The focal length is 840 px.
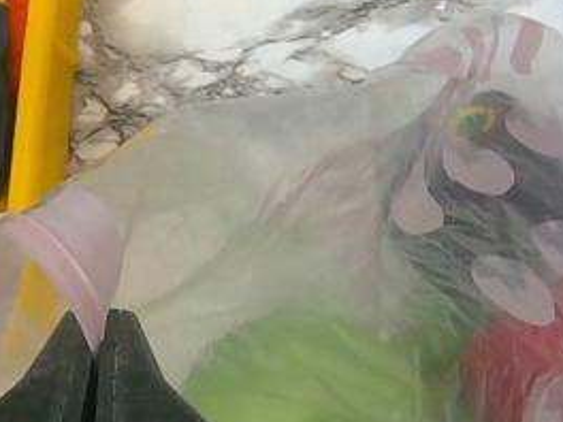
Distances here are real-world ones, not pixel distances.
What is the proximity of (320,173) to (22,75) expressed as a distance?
6.53 inches

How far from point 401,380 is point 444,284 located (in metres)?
0.045

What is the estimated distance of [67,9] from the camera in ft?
1.604

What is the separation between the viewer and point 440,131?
400 millimetres

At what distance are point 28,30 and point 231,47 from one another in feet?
0.373

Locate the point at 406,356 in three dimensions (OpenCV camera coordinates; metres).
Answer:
(0.052, 0.062, 0.368)

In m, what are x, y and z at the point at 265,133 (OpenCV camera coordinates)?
(-0.009, -0.039, 0.427)

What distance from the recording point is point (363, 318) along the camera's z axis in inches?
15.18

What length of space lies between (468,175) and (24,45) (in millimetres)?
237

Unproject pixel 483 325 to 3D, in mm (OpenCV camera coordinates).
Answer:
(80, 46, 355)

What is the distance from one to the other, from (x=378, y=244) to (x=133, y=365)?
286 millimetres

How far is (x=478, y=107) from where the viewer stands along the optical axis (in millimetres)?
396

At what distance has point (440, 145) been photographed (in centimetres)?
39.6

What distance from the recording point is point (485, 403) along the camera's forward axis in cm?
34.4

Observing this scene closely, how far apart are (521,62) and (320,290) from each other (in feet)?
0.455

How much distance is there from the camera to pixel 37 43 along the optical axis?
1.438 ft

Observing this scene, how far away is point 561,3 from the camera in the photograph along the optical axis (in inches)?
17.10

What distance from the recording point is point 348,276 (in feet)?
1.297
